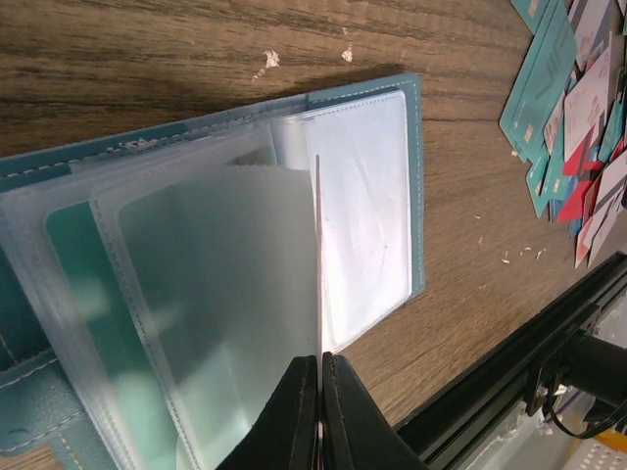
**Which is the far one, pixel x=276, y=119 or pixel x=587, y=192? Tell me briefly.**
Probably pixel x=587, y=192.

**need distance pixel x=212, y=296 to pixel x=495, y=233
Tell me briefly.**
Somewhere around 21.3 centimetres.

**How far is pixel x=587, y=192 located from pixel x=24, y=364? Tell me briefly.**
Looks like 43.3 centimetres.

**Taking pixel x=136, y=248 as the closer one, how much farther is pixel x=495, y=233? Tell me briefly.**
About 16.9 centimetres.

**What is the depth value of pixel x=212, y=296? Tell me briefly.**
Maybe 10.4 centimetres.

**What's the camera depth reading for pixel x=200, y=268? Tell me briefly.**
Around 9.9 centimetres.

**Between pixel x=276, y=119 and pixel x=200, y=268, what's the distance? Tell me briefly.**
Just about 5.0 centimetres.

**How far from the camera would you say pixel x=24, y=364 is? Tell me briefly.**
8.5 centimetres, roughly.

